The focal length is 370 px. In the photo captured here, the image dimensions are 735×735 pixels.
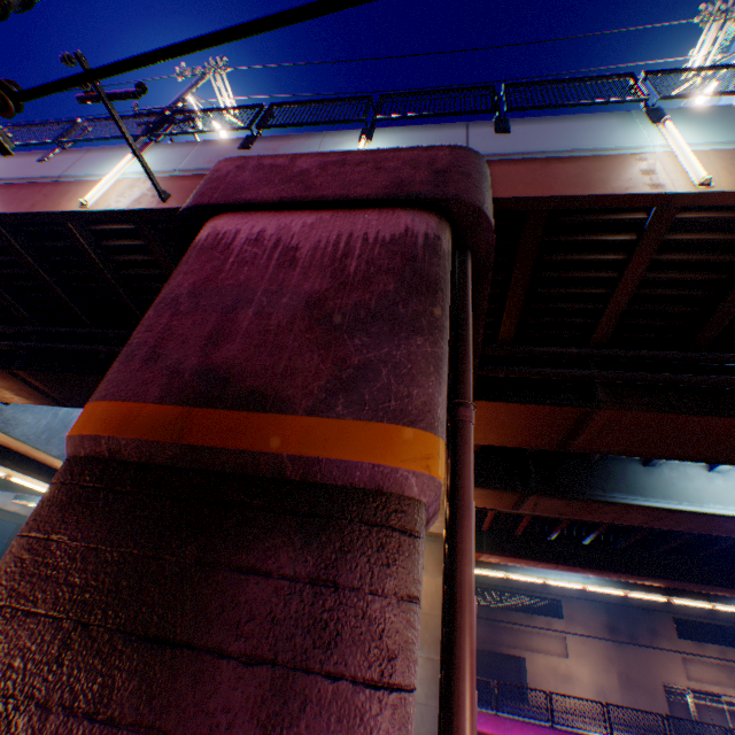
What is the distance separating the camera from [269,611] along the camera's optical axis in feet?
7.22

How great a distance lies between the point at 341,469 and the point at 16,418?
14.7m

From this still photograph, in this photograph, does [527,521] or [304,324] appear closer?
[304,324]

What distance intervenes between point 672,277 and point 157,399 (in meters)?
7.97

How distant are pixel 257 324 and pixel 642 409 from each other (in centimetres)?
721

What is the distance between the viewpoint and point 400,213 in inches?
170

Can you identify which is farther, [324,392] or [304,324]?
[304,324]

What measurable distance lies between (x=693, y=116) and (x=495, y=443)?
278 inches

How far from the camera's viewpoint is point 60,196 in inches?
290

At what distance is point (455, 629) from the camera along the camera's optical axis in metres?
2.39

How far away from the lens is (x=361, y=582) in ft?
7.34

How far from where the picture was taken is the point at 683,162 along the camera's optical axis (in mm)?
5363

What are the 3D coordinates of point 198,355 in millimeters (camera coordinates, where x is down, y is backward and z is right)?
(-111, -3393, -1564)

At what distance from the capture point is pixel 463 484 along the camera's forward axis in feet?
9.57

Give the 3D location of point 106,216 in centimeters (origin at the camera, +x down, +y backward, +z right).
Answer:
(-284, -691, -491)

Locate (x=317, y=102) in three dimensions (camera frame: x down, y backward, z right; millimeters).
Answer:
(-5858, -8133, -1106)

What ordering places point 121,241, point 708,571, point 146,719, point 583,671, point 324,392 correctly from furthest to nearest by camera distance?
point 583,671 > point 708,571 > point 121,241 > point 324,392 > point 146,719

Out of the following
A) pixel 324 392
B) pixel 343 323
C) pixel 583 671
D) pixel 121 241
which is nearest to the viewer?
pixel 324 392

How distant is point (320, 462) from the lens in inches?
105

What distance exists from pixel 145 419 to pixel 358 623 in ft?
7.45

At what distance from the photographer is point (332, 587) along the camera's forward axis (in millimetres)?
2234

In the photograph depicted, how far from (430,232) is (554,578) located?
27.5 m

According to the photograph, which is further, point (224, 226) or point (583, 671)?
point (583, 671)
